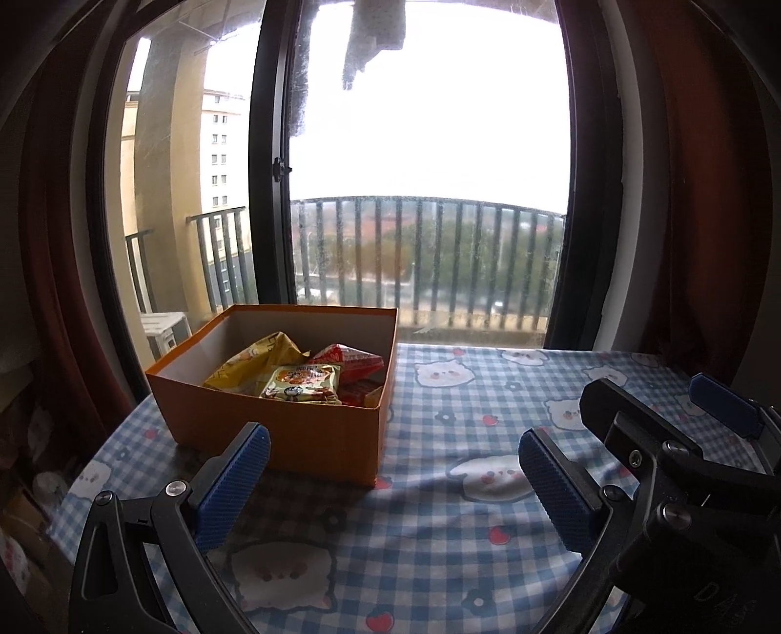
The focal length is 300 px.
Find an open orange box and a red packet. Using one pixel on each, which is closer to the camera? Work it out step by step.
Open orange box: at (293, 439), depth ≈ 26.9 cm
Red packet: at (349, 361), depth ≈ 36.8 cm
Compare the depths: 26.9 < 36.8
Answer: open orange box
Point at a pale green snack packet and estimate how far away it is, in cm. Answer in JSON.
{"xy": [300, 383], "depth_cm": 31.2}
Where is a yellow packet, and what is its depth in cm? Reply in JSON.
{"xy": [254, 364], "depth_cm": 35.4}
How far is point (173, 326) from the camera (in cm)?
127.7
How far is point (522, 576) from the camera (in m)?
0.19
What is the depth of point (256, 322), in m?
0.47
